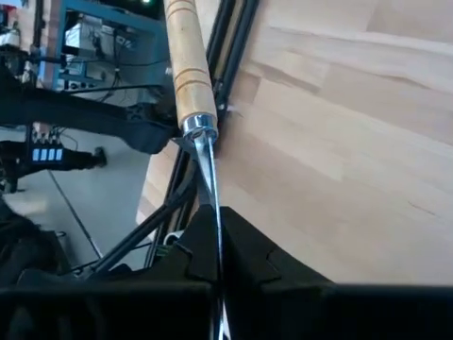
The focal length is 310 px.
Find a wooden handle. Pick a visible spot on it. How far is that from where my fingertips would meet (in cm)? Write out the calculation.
Where the fingertips would meet: at (219, 220), depth ≈ 10.9 cm
Wooden handle: at (195, 103), depth ≈ 11.3 cm
Forward = object depth − fingertip depth = 11.3 − 10.9 = 0.4 cm
Right of the fingertips ≈ -0.8 cm
Down from the fingertips ≈ -4.2 cm
Straight-line distance = √(forward² + right² + down²) = √(0.4² + (-0.8)² + (-4.2)²) = 4.3 cm
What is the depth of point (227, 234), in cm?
8.4
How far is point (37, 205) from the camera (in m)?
4.750
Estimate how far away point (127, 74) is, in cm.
212.8
